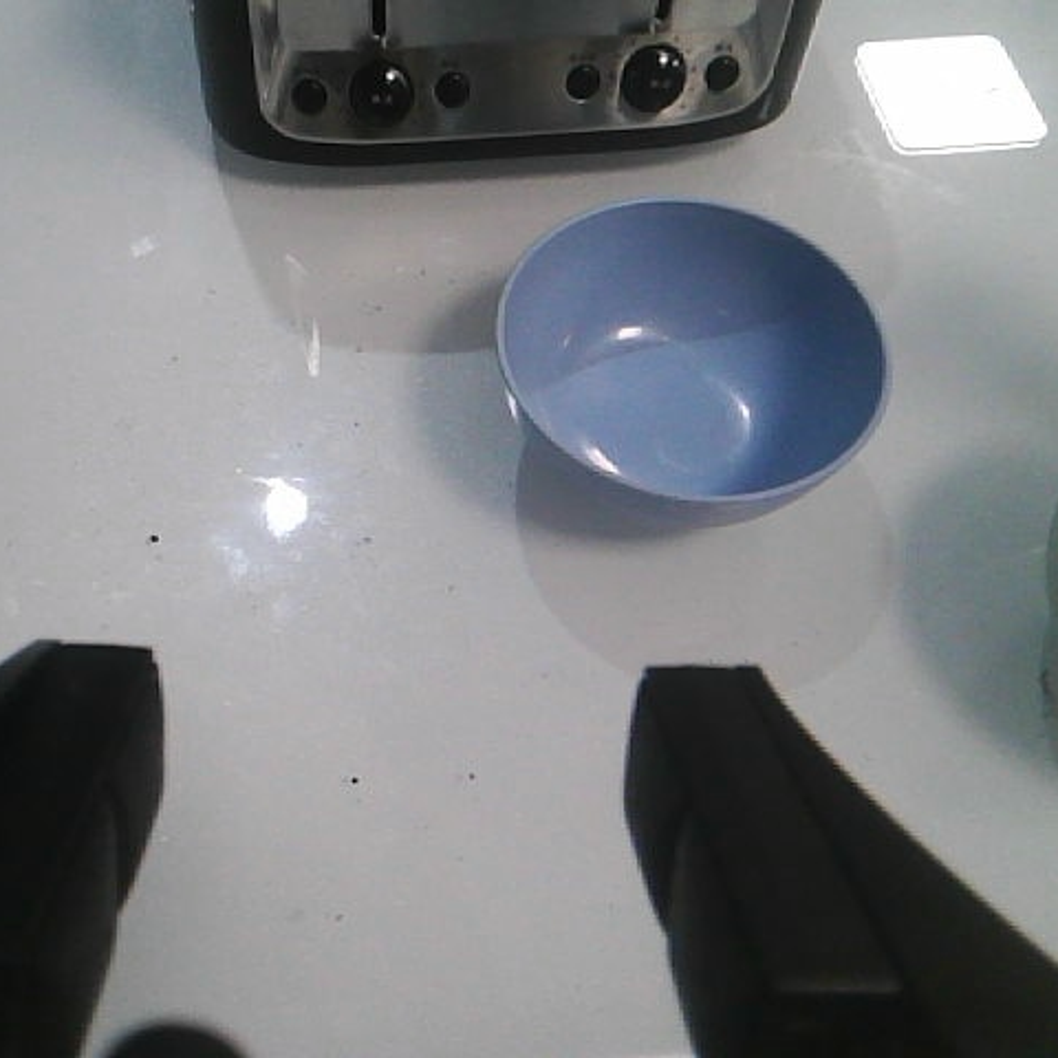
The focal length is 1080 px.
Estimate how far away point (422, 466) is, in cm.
41.2
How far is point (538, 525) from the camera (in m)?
0.398
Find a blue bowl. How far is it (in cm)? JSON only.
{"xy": [686, 347], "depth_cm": 43.1}
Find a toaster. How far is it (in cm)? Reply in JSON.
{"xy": [338, 82], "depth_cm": 44.8}
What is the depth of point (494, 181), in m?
0.492
